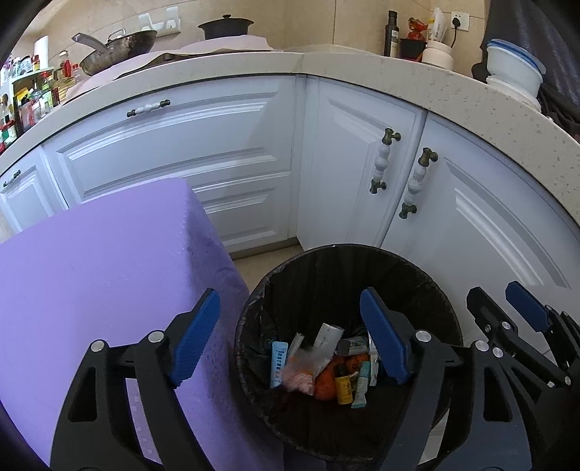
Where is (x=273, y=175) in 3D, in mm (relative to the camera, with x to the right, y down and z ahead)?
(-56, -185, 690)

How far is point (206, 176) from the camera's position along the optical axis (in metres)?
0.61

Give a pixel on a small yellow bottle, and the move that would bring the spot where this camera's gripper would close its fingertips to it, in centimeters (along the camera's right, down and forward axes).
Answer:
[343,388], offset (7.9, 19.7, 14.2)

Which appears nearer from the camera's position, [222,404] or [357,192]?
[222,404]

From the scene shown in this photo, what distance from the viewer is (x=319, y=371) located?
0.30 metres

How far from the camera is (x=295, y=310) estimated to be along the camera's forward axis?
0.30 metres

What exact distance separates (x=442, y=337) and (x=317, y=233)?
509mm

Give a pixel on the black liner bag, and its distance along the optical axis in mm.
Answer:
(253,311), 224 mm

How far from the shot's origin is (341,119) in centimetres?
43.1

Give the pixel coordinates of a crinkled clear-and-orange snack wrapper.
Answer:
(300,377)

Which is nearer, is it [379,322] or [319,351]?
[379,322]

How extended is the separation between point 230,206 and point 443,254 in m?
0.62

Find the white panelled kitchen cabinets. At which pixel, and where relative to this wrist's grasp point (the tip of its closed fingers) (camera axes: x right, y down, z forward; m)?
(217, 152), offset (-0.207, -0.263, 0.440)

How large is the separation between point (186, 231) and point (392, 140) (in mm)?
319

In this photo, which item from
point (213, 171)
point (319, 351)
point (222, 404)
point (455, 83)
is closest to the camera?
point (222, 404)

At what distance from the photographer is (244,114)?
52.2cm

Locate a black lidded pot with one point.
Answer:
(225, 26)

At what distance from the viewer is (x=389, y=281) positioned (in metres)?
0.30

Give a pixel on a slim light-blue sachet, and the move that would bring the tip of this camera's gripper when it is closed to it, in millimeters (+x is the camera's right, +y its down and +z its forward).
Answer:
(277, 364), offset (-19, 141, 135)

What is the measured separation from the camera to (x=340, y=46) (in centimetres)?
49.5

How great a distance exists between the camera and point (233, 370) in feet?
0.62

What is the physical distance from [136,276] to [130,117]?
0.49 metres

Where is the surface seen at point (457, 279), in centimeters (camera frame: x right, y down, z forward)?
(23.4, 6.3, 24.9)
